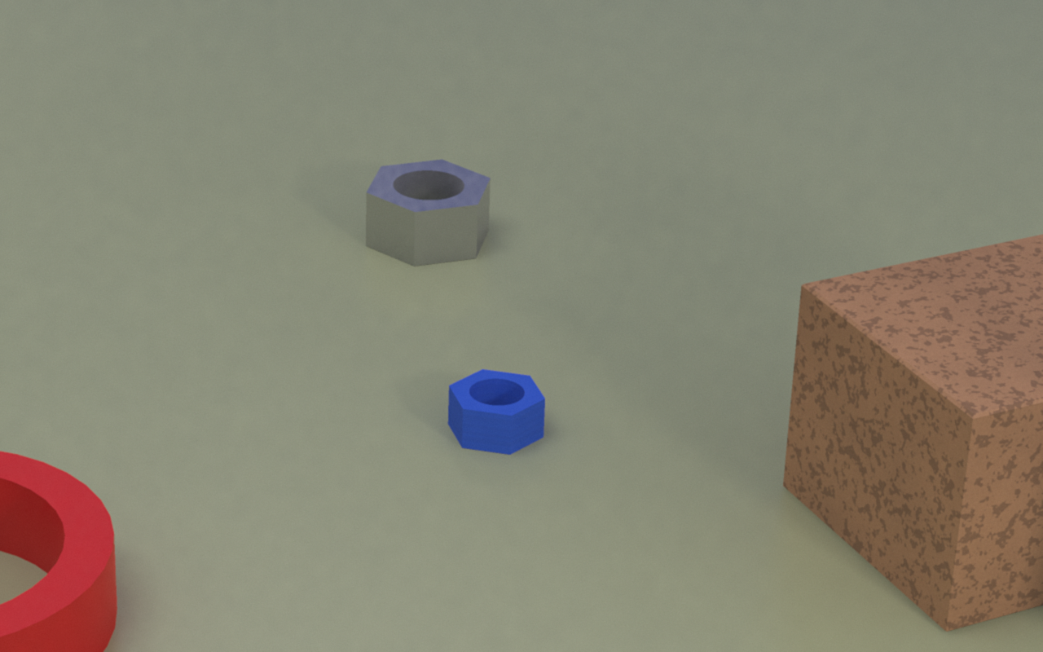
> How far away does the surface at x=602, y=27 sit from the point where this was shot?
112.9 cm
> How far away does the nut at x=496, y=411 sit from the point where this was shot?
81.3 cm
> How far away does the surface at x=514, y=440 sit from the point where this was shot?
81.7 cm
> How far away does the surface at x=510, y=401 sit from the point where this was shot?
83.3 cm
